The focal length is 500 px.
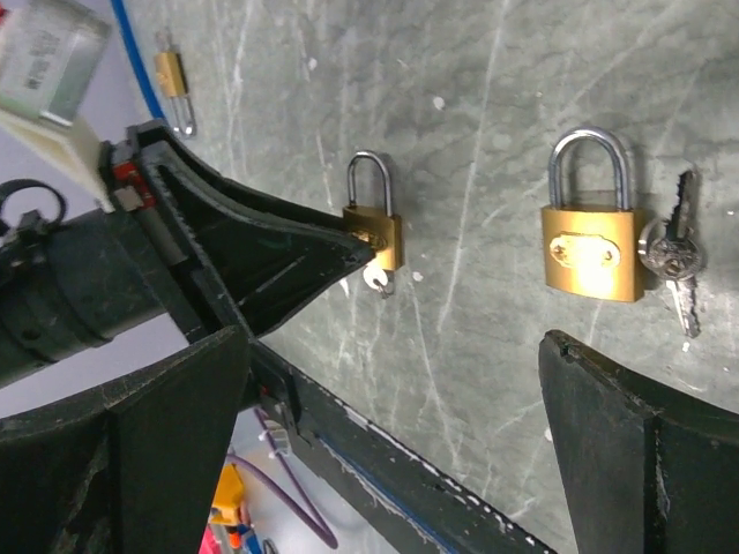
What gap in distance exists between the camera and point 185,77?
19.79 inches

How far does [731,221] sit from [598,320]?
6.2 centimetres

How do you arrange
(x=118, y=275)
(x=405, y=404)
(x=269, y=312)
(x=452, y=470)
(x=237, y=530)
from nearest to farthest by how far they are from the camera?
(x=118, y=275), (x=269, y=312), (x=452, y=470), (x=405, y=404), (x=237, y=530)

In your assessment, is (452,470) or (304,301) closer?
(304,301)

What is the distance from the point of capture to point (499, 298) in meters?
0.23

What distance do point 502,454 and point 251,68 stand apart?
314 mm

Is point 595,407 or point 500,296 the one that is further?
point 500,296

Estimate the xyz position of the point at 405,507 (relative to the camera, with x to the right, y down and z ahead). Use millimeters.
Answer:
(28, 175, 379)

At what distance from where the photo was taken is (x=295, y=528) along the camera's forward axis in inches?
27.58

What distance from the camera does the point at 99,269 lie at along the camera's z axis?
222 mm

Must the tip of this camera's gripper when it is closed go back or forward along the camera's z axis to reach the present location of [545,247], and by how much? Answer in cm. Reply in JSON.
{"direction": "forward", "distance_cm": 3.3}

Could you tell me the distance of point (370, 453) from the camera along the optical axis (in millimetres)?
406

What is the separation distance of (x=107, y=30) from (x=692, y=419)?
0.21 meters

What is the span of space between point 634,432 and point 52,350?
0.23m

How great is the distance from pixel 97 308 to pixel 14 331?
3.1 cm

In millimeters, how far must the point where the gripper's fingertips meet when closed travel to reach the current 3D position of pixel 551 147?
95

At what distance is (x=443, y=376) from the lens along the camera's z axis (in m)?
0.28

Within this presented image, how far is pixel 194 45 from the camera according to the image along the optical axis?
0.46m

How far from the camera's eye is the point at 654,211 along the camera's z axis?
0.15 metres

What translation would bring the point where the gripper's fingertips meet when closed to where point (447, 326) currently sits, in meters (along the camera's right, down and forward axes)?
(0.034, 0.008, 0.119)

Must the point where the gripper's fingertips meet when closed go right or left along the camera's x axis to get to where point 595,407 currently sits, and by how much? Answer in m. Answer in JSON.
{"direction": "right", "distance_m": 0.038}

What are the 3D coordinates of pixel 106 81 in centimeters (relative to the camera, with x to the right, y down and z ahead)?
(-35.3, -26.5, 70.4)

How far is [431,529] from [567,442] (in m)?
0.28

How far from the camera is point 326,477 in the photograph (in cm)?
50.7

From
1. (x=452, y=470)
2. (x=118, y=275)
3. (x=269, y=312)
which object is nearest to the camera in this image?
(x=118, y=275)

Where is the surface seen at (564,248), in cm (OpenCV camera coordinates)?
(7.0, -1.0, 17.5)

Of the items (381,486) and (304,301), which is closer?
(304,301)
